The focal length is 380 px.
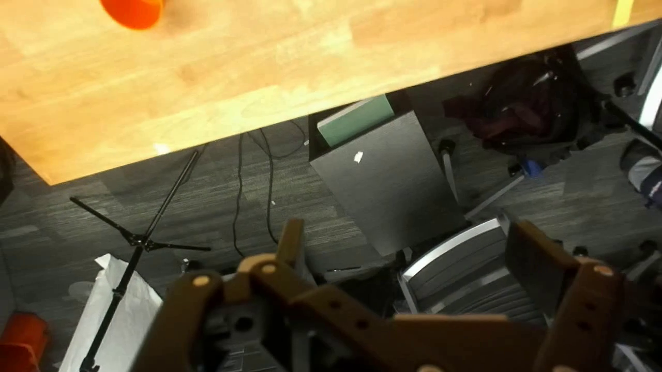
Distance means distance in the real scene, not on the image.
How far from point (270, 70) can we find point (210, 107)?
0.429 ft

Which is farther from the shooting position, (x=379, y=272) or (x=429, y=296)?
(x=379, y=272)

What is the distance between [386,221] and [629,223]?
1608mm

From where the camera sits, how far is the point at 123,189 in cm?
167.7

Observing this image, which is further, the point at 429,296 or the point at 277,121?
the point at 429,296

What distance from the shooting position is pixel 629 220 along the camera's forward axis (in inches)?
79.50

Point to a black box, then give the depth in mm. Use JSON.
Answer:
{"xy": [388, 181], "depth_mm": 1143}

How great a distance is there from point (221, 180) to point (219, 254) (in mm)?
504

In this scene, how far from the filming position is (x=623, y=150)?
1.721 meters

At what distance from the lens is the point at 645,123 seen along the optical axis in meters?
1.530

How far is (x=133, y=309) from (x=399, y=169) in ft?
4.886

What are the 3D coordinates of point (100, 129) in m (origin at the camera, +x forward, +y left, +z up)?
(0.692, 0.421, 0.107)

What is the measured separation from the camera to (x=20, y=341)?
80.05 inches

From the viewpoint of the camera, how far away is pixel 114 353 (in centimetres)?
155.5

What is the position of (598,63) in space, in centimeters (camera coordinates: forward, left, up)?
(145.9, -102.4, 47.8)

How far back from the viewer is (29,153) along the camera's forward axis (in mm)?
716

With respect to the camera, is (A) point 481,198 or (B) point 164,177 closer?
(B) point 164,177

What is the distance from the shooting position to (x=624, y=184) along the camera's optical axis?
1855 mm
